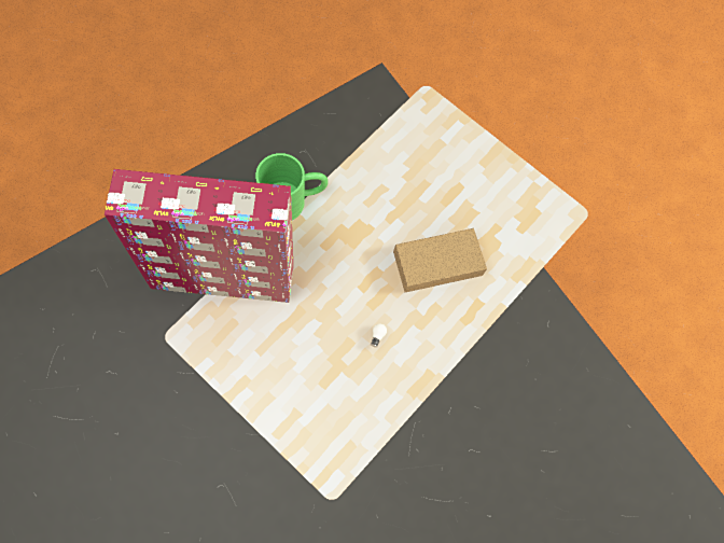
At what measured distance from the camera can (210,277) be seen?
1037 mm

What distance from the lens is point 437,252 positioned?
113.3 centimetres

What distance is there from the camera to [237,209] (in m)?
0.86

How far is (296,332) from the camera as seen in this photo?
3.639 ft

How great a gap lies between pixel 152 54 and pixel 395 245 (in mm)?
1404

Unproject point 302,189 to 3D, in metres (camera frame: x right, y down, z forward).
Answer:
(-0.088, -0.121, 1.099)

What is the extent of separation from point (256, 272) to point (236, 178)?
0.806ft

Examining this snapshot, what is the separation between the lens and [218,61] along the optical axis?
7.245 feet

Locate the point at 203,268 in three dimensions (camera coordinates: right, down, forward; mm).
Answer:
(-216, -4, 1005)

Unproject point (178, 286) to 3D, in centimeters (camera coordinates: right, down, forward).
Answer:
(-27.0, 2.1, 108.8)

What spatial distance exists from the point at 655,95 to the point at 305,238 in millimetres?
1542

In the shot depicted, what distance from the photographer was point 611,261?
208.7 centimetres

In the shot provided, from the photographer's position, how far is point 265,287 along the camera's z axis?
105.9 centimetres

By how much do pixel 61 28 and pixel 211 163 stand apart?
4.390 feet

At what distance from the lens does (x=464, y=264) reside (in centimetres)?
112.9

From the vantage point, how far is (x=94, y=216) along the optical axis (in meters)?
2.02

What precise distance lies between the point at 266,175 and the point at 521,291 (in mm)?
428

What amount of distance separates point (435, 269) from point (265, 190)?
0.35m
